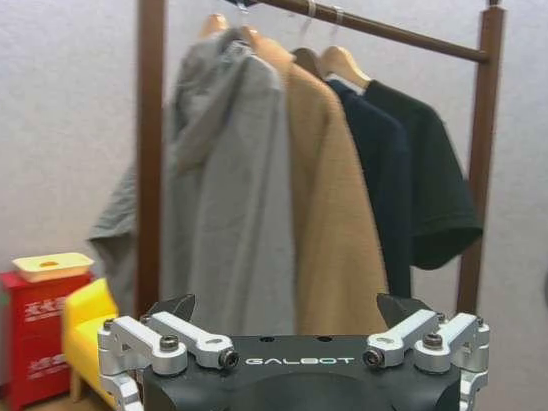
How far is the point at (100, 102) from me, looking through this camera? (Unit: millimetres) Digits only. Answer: 1760
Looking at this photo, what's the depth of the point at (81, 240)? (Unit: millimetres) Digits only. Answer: 1790
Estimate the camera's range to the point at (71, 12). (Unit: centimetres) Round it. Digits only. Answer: 165
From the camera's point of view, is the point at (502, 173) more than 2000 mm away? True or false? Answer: false
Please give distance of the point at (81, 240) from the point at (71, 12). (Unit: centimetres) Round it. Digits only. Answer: 99
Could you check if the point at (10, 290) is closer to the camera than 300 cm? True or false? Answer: true
